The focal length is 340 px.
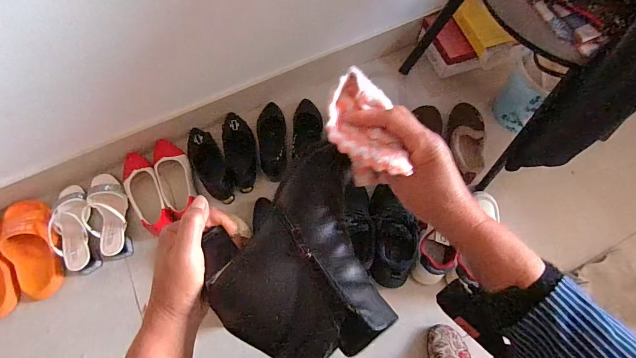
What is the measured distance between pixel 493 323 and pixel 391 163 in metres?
0.171

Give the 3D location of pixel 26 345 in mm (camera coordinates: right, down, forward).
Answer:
(-653, 372, 764)

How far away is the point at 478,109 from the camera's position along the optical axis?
100.7cm

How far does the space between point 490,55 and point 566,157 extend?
390 mm

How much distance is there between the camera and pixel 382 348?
75.7 centimetres

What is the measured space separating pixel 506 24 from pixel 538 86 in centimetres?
29.0

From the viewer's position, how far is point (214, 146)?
905 mm

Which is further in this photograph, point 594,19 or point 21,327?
point 21,327

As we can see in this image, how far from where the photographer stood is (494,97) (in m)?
0.962

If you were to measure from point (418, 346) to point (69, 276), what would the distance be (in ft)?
2.655

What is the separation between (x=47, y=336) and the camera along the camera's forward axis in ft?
2.523

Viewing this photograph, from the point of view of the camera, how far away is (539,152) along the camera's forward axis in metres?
0.700

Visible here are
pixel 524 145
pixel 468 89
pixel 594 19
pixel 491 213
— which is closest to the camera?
pixel 594 19

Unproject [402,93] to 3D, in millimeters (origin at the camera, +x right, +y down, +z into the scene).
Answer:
(279, -283, 1133)

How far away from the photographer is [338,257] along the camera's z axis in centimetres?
30.8

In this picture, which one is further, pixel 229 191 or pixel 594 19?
pixel 229 191

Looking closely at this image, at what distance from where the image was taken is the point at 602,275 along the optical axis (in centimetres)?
80.9

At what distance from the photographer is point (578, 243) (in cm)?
84.3

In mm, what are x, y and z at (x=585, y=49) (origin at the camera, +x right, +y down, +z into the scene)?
(404, -195, 516)

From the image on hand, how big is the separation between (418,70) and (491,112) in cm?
25.4

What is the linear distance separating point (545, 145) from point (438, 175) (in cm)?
52.1

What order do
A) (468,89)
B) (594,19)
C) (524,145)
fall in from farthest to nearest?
1. (468,89)
2. (524,145)
3. (594,19)
